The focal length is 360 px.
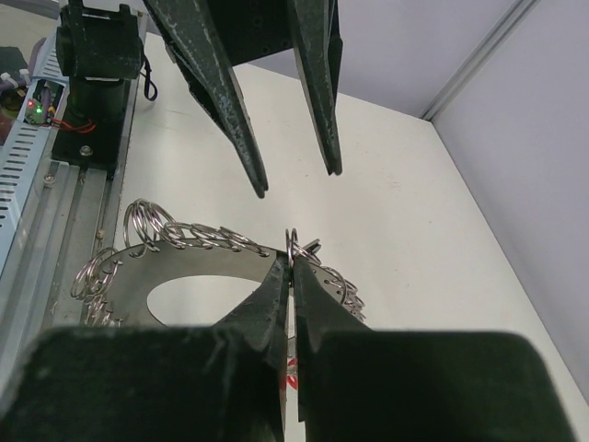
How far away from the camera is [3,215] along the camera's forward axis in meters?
0.37

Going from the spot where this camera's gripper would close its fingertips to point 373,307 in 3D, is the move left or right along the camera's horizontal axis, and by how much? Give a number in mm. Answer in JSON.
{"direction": "right", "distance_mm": 108}

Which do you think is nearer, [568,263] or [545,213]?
[568,263]

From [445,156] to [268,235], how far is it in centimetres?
56.5

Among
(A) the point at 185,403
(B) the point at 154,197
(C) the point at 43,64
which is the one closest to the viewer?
(A) the point at 185,403

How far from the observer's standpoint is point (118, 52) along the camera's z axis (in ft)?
1.29

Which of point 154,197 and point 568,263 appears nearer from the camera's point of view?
point 154,197

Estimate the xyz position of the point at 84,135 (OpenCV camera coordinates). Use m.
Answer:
(-0.272, -0.112, 0.455)

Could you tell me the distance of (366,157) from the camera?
0.70 m

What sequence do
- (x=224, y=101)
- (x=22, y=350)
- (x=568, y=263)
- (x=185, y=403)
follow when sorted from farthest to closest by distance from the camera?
(x=568, y=263)
(x=22, y=350)
(x=224, y=101)
(x=185, y=403)

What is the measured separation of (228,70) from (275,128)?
0.53 meters

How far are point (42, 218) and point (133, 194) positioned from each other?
0.10 m

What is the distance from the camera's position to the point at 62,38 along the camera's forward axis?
14.68 inches

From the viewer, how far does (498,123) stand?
30.72 inches

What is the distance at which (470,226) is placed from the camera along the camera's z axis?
0.71 meters

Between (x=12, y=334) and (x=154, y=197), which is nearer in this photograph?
(x=12, y=334)

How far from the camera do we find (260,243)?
0.48 metres

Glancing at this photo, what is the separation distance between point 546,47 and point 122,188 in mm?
821

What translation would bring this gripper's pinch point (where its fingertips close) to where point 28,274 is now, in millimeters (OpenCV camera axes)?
(-259, 32, 196)

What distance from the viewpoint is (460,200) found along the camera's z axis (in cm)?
75.8

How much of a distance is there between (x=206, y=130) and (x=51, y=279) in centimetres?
31.0

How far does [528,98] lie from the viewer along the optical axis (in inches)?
28.56

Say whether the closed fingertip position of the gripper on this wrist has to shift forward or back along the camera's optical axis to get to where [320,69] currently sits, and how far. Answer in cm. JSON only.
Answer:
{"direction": "back", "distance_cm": 2.6}

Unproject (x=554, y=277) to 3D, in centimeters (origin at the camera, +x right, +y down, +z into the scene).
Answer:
(46.4, 9.7, 63.5)

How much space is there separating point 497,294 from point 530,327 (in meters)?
0.07

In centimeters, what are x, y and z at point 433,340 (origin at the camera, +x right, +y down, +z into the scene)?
(1.3, 1.1, 3.4)

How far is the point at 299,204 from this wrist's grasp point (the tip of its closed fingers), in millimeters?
404
